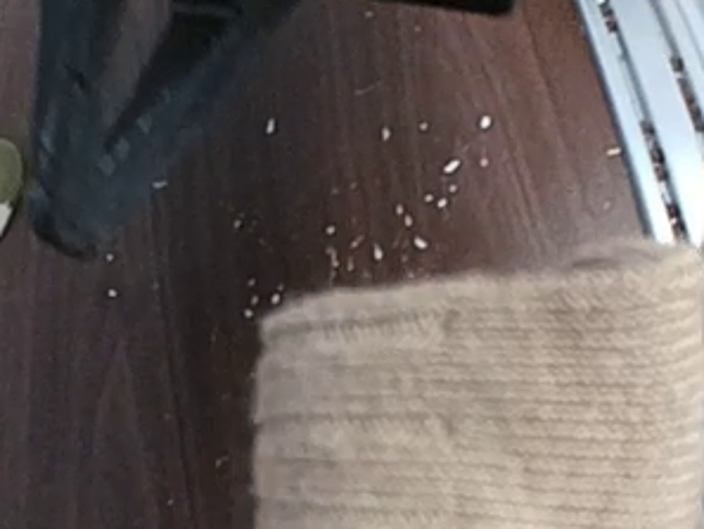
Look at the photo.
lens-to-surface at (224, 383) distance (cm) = 38.1
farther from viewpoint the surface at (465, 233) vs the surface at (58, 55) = surface at (465, 233)
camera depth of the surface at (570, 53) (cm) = 43.4
